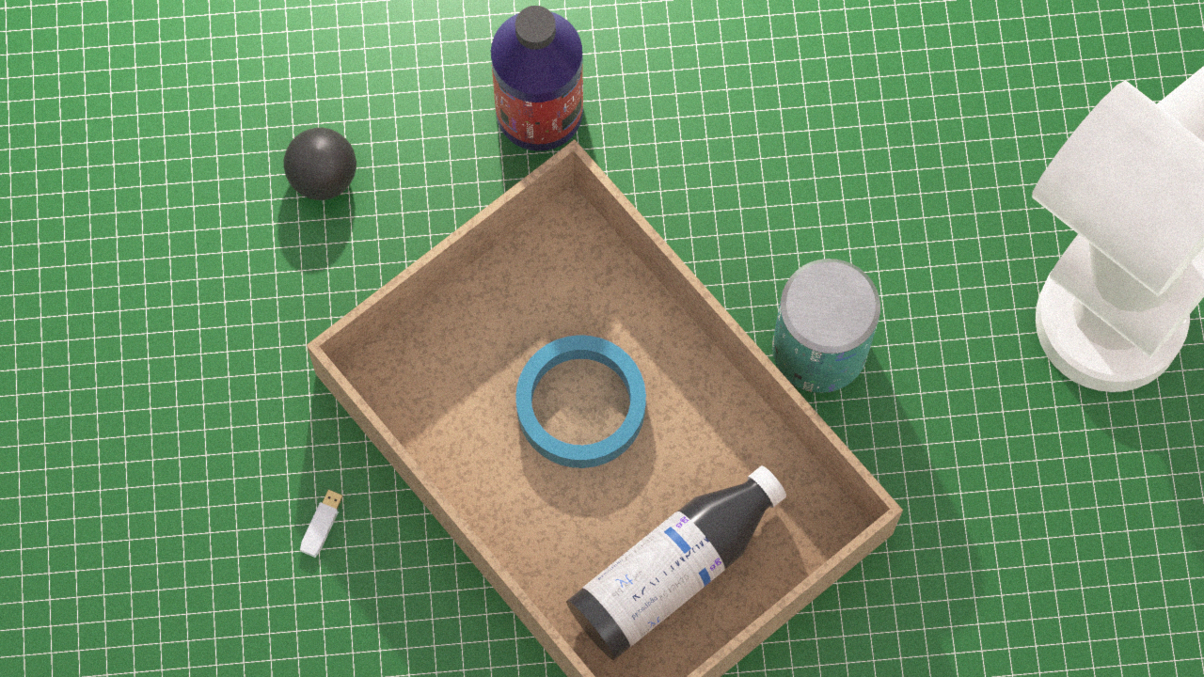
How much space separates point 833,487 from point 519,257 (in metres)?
0.305

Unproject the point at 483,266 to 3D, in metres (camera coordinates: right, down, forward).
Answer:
(-0.093, -0.056, 2.191)

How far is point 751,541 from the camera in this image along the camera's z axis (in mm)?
2124

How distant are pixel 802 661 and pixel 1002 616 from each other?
6.10 inches

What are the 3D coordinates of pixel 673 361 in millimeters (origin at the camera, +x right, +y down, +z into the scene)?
(55, 18, 2167)

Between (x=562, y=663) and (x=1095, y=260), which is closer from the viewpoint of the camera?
(x=1095, y=260)

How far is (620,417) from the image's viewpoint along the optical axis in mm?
2153

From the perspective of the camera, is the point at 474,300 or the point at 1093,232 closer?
the point at 1093,232

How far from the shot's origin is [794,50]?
2.251m

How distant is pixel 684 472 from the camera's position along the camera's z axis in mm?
2140

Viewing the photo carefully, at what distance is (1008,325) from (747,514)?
27.0cm

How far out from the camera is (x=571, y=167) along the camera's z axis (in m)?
2.174

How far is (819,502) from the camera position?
7.000 ft

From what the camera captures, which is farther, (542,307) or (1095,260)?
(542,307)

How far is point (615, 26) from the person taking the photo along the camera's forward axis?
88.84 inches

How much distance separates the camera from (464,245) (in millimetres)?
2144

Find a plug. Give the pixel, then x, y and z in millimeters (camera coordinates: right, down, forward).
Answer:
[321,524], at (-213, 141, 2121)

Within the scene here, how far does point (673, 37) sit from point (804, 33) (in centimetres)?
10.6
